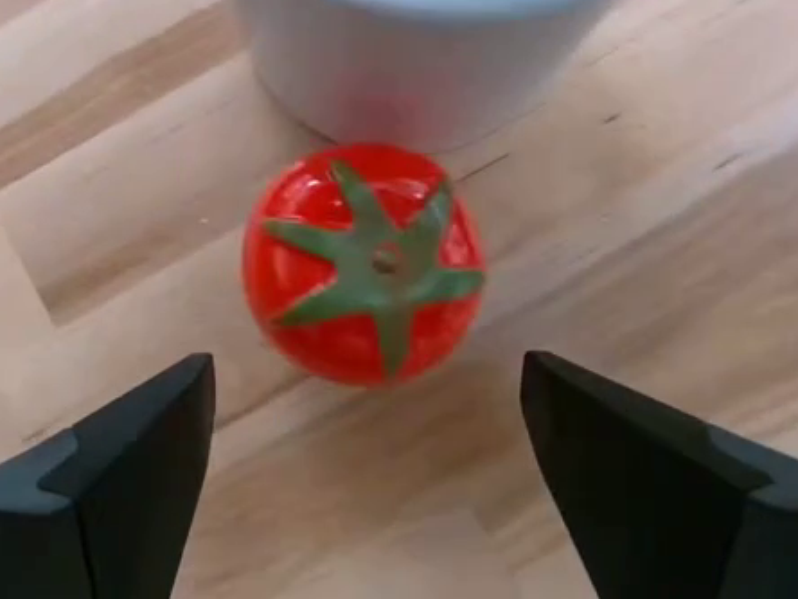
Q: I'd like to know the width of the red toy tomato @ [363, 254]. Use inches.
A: It measures about 1.9 inches.
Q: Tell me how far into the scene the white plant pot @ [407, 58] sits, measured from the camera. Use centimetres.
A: About 10.6 centimetres.
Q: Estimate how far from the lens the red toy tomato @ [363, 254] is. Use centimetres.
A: 11.4 centimetres from the camera.
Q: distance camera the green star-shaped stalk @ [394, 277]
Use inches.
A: Roughly 4.5 inches from the viewpoint.
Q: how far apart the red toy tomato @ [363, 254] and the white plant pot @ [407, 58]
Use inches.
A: It's about 1.5 inches.
